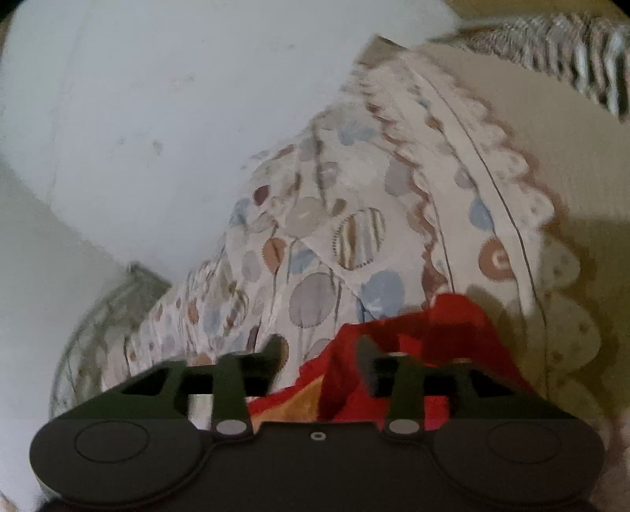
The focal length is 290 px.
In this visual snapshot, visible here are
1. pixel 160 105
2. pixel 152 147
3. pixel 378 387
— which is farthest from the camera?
pixel 152 147

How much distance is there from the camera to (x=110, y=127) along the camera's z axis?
1.14 meters

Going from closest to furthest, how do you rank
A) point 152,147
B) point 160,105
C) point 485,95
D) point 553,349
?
point 553,349, point 485,95, point 160,105, point 152,147

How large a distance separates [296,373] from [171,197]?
1.49 meters

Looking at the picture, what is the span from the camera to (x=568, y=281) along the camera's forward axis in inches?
4.91

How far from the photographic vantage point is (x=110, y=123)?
3.692ft

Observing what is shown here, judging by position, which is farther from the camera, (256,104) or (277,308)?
(256,104)

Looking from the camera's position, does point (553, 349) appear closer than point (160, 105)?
Yes

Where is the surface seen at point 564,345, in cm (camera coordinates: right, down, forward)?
(13.1, 4.0, 11.2)

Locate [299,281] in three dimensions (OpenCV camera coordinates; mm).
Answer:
(-26, 14, 383)

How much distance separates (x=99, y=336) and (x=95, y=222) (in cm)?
77.4

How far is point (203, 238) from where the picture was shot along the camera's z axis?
1.66 m

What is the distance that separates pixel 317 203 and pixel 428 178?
18.8cm

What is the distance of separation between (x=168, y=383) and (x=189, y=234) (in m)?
1.74

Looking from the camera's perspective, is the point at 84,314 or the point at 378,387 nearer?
the point at 378,387

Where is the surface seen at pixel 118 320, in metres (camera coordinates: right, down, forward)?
(-1.264, 0.313, 1.525)

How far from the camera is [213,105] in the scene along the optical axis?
1.13 m

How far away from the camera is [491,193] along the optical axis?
0.20 metres

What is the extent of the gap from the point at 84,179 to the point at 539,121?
2.08m

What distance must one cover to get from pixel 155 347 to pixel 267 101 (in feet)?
3.53

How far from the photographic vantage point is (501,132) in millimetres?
211

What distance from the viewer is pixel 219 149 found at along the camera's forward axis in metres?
1.28

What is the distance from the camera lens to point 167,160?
1304 millimetres
